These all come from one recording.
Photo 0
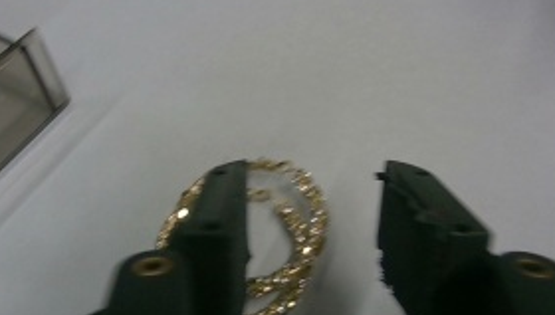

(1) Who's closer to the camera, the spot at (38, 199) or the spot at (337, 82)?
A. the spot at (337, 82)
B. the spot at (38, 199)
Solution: B
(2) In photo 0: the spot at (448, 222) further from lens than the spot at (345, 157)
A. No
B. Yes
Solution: A
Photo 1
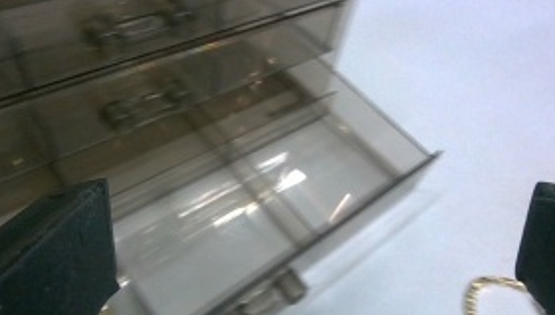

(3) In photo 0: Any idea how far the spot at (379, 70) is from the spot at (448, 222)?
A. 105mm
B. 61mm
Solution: A
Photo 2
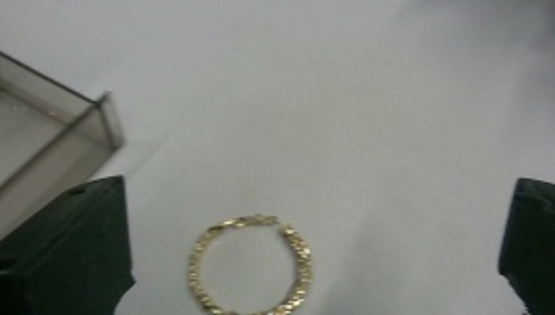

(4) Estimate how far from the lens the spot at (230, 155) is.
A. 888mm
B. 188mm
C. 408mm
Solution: B
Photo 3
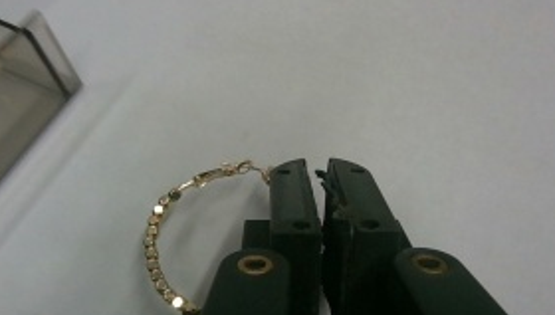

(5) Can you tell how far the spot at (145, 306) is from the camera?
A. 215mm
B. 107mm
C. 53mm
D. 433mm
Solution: B
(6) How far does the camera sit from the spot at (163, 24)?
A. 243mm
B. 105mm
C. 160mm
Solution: C
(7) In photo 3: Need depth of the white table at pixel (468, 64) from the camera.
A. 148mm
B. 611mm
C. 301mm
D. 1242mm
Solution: A
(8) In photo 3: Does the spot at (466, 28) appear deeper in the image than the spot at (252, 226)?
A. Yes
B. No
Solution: A
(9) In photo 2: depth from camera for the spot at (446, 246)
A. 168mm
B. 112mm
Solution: A
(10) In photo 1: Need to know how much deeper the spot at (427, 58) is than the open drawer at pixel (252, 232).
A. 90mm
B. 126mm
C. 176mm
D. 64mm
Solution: B
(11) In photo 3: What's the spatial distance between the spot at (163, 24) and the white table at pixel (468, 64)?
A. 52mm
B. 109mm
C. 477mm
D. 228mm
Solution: B
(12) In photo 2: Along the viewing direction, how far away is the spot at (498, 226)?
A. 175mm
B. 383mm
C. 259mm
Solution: A
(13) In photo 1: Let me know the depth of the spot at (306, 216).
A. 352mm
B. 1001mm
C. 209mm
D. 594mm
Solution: C
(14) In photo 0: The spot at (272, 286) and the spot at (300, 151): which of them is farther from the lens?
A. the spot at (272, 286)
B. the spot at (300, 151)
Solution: B
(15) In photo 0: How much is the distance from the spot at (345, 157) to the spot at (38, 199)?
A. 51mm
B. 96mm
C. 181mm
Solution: B
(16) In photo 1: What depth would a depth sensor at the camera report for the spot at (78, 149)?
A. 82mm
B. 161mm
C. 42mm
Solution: B
